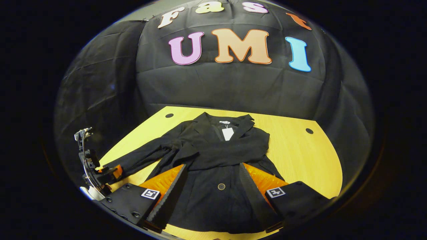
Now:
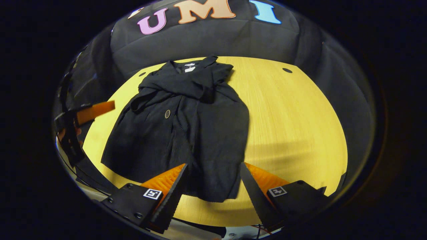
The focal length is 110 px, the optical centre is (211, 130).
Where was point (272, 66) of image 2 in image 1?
[298, 127]
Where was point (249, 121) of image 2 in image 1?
hidden
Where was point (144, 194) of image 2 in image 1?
on the gripper
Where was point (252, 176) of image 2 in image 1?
on the gripper
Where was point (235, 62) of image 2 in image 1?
[268, 124]
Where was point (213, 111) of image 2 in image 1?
hidden
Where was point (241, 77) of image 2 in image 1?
[278, 150]
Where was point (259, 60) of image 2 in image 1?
[287, 121]
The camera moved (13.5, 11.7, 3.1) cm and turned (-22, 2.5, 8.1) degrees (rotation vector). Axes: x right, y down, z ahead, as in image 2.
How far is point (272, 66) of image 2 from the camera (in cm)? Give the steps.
Match in image 1: (298, 127)
Lens distortion: too large to triangulate
Depth by eye ≈ 40.8 cm
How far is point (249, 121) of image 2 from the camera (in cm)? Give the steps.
Match in image 1: hidden, so can't triangulate
Depth by eye ≈ 22.3 cm
